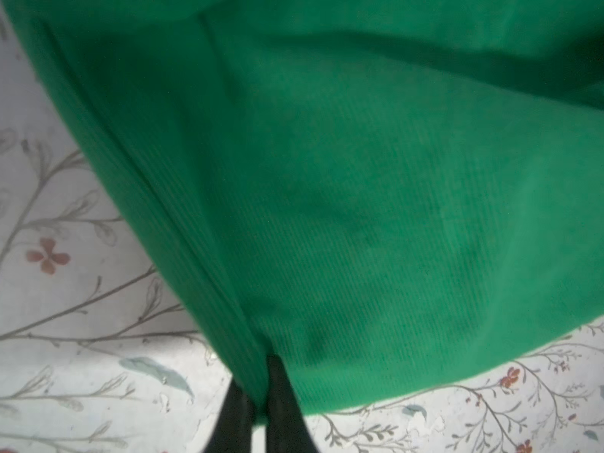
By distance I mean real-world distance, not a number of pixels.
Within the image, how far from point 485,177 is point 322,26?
0.219ft

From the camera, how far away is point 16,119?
0.219 ft

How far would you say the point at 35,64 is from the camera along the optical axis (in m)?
0.062

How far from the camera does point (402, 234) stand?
0.095 metres

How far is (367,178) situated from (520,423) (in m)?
0.226

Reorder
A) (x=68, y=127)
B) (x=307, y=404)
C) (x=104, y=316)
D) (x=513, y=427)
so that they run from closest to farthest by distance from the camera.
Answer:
1. (x=68, y=127)
2. (x=104, y=316)
3. (x=307, y=404)
4. (x=513, y=427)

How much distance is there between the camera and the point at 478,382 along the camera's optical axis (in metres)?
0.179

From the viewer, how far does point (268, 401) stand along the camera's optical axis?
71mm

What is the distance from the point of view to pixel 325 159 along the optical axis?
8.4 centimetres

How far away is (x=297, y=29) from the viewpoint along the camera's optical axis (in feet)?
0.240

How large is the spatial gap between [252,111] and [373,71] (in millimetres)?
38

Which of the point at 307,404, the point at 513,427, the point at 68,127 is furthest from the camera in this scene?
the point at 513,427

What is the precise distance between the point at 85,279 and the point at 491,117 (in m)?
0.146

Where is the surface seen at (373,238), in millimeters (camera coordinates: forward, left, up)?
(95, -24, -4)

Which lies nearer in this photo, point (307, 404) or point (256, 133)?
point (256, 133)

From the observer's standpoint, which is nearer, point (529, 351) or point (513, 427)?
point (529, 351)

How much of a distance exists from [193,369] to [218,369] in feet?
0.036

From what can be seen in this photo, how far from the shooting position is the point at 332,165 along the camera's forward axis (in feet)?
0.279

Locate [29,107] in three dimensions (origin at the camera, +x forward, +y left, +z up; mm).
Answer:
(67, 85, 35)

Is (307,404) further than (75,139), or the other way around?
(307,404)

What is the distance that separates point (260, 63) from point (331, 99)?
0.074 feet

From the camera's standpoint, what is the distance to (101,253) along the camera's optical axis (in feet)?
0.274

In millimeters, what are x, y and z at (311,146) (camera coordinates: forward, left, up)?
(82, -2, 24)
